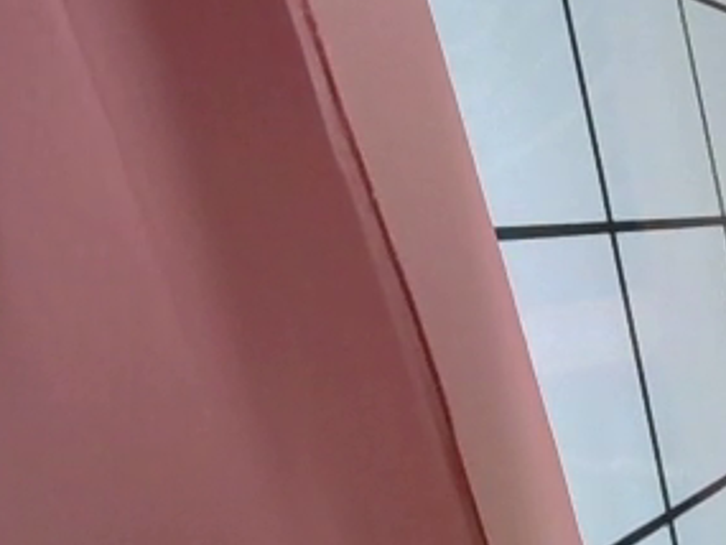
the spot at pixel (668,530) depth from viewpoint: 32.2cm
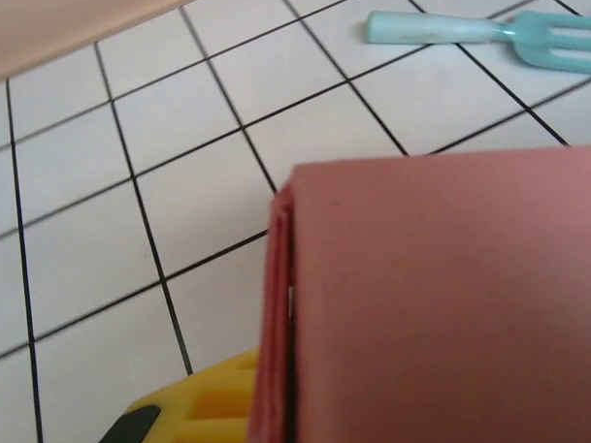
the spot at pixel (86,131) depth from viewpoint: 34.7cm
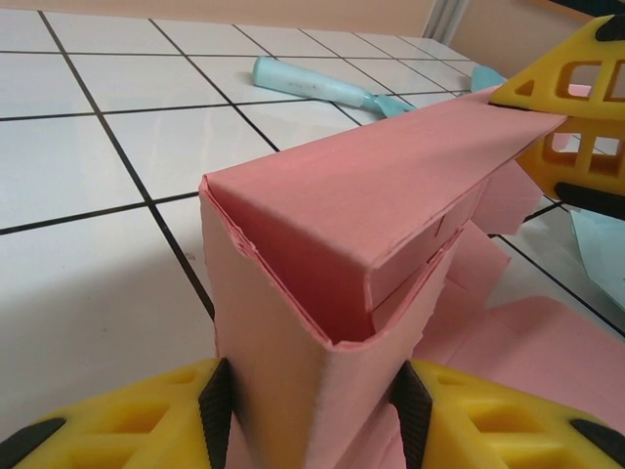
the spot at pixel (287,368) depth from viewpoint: 6.0cm
